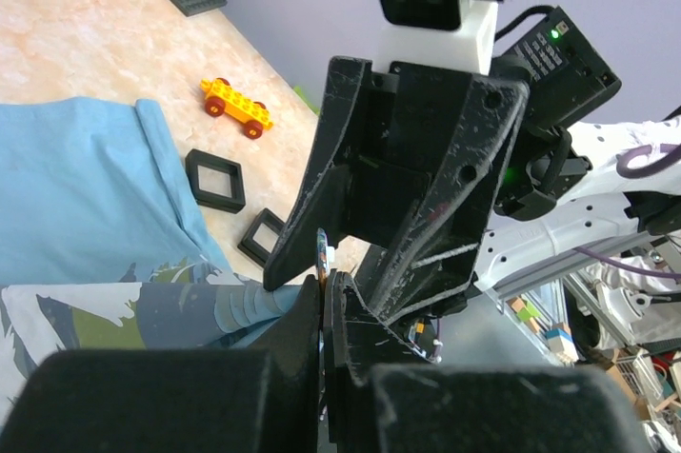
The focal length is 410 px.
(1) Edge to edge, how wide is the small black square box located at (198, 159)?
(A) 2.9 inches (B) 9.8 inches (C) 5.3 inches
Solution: A
